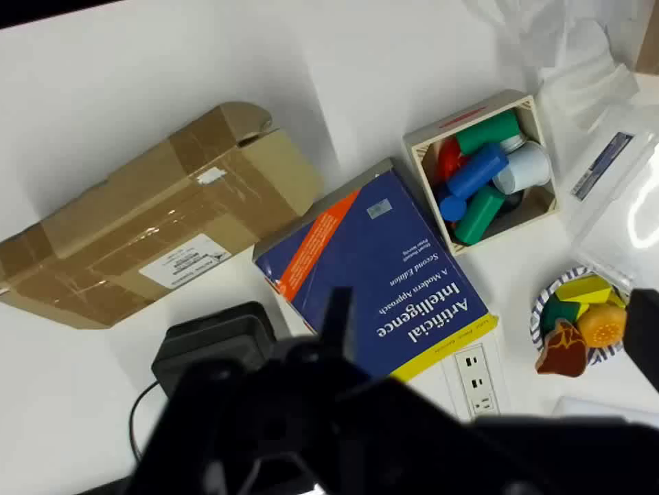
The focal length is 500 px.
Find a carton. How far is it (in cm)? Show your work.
Location: (157, 213)
Edge pixels: (17, 307), (291, 141)
Span in the image = √((291 − 17)² + (307 − 141)²) = 320 px
Actual span ≈ 29.5 cm
Depth = focal length × actual span / span in the image = 500 × 29.5 / 320 = 46.1 cm
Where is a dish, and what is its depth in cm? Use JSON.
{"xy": [536, 319], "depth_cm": 61.6}
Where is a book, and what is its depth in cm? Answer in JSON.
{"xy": [390, 268], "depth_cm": 55.2}
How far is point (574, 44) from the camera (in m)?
0.509
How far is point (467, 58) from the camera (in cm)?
53.0
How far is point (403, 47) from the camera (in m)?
0.518
